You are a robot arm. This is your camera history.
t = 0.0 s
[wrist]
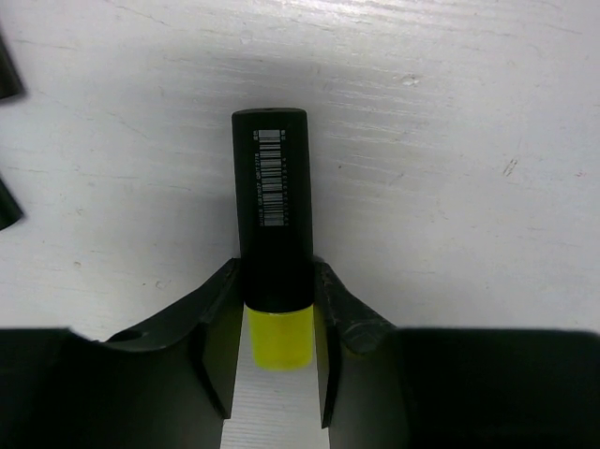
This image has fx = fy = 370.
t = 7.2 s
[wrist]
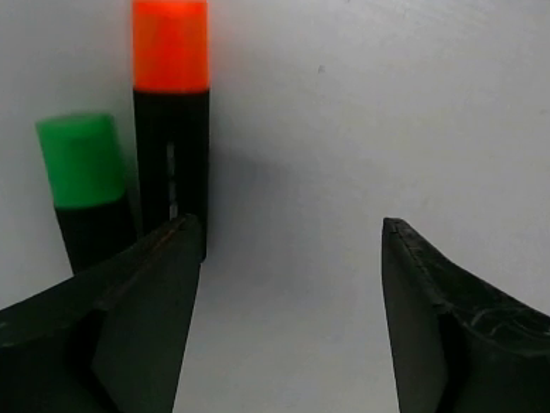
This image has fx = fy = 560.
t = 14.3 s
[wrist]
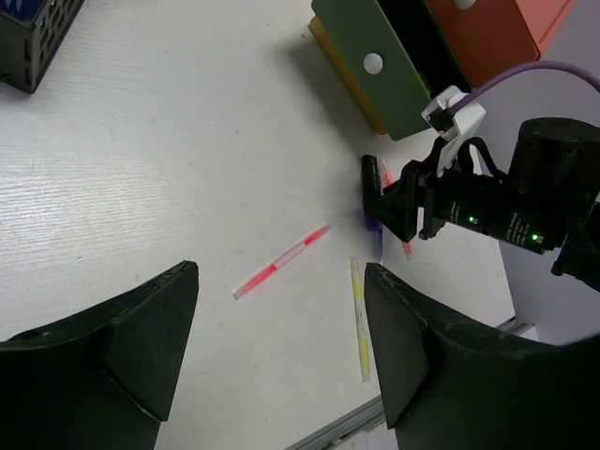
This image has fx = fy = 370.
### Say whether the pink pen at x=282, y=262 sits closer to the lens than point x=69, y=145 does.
No.

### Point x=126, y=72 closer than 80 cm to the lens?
Yes.

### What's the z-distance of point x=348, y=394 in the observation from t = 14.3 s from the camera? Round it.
Around 43 cm.

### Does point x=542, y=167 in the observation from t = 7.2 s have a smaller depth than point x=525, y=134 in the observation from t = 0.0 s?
No.

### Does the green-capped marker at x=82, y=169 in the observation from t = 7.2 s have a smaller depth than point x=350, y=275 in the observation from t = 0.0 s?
No.

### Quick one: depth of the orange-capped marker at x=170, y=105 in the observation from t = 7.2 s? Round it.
Around 20 cm.

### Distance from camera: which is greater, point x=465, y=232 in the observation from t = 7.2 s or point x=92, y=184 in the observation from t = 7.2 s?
Point x=465, y=232 in the observation from t = 7.2 s.

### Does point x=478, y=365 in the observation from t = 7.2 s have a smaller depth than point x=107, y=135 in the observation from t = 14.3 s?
Yes.

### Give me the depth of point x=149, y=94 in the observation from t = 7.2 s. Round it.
Around 20 cm.

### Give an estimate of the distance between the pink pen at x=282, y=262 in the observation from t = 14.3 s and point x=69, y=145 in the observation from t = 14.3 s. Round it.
Around 23 cm.

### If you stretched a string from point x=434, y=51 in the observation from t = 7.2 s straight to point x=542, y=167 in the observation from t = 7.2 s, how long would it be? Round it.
Around 7 cm.

